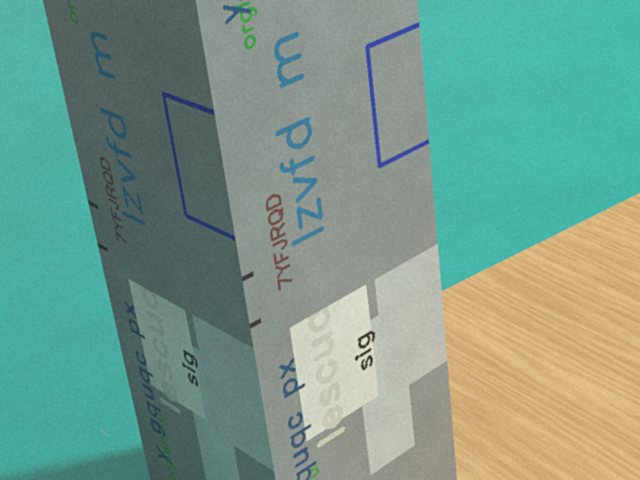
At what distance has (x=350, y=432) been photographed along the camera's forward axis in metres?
0.378

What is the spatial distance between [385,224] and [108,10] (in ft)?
0.313

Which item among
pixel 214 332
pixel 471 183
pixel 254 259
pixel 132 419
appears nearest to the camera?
pixel 254 259

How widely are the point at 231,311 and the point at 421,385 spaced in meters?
0.078

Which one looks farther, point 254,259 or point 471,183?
point 471,183

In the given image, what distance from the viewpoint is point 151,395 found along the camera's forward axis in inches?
15.88

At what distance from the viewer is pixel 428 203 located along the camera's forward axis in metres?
0.372

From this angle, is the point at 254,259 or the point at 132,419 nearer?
the point at 254,259

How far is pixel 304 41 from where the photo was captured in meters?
0.322

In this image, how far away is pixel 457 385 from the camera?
476mm

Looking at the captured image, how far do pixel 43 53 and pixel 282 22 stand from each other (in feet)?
1.881

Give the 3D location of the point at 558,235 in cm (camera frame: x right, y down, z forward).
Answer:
(10.3, -0.2, 56.5)

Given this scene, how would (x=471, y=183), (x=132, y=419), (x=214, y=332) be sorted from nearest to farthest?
(x=214, y=332) → (x=132, y=419) → (x=471, y=183)

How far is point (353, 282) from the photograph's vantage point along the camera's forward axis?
360 mm

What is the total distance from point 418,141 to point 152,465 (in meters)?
0.145

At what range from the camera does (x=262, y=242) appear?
33.3 cm

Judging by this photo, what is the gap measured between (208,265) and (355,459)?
0.266 ft

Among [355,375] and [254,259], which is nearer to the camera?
[254,259]

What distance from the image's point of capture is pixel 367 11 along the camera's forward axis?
33.4 cm

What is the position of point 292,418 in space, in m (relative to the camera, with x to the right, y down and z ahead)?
(-0.008, 0.049, 0.360)

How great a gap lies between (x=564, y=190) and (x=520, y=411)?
0.172 metres

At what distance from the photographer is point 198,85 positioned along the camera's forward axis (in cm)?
31.0

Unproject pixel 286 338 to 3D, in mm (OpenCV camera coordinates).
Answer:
(-9, 26, 349)
